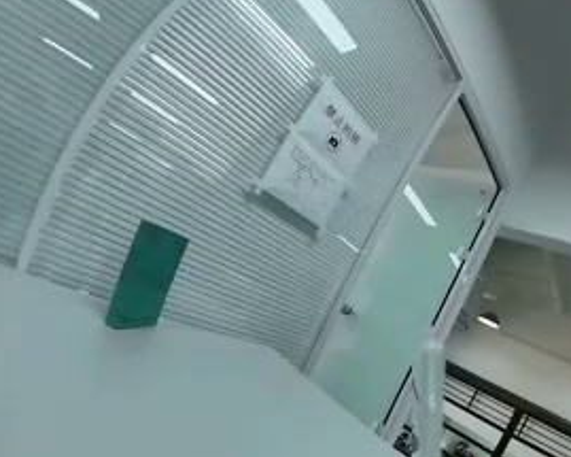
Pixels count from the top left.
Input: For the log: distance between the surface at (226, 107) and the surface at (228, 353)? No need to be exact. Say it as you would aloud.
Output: Seventy-seven centimetres
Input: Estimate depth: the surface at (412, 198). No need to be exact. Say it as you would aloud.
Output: One hundred seventy-six centimetres
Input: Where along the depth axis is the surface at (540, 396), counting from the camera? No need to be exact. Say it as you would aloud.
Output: Three hundred thirty-three centimetres
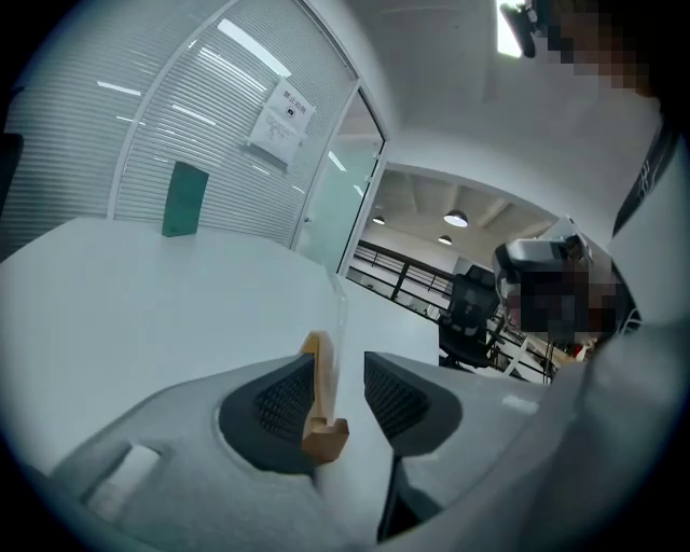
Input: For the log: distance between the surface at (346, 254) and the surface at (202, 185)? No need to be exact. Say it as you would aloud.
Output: One hundred eighty-three centimetres
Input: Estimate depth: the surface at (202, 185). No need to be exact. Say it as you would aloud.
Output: Forty-eight centimetres
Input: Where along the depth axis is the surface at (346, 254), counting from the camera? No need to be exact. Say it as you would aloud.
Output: Two hundred twenty centimetres
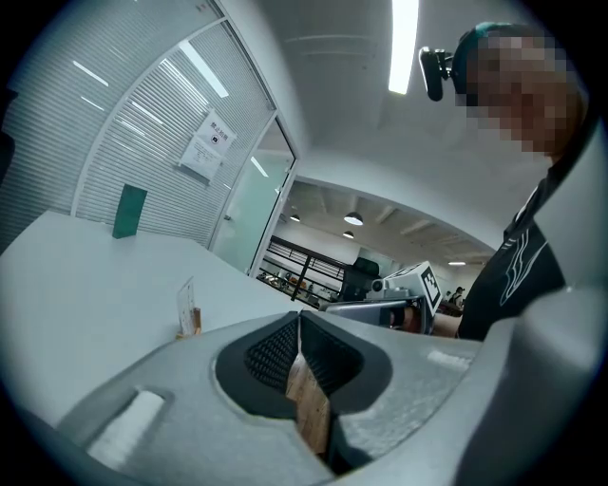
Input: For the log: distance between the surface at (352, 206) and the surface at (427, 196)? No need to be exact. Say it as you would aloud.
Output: Three hundred forty-three centimetres
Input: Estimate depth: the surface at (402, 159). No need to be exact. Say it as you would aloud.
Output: Two hundred two centimetres
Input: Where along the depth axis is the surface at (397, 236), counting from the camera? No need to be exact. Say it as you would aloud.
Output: Five hundred fourteen centimetres
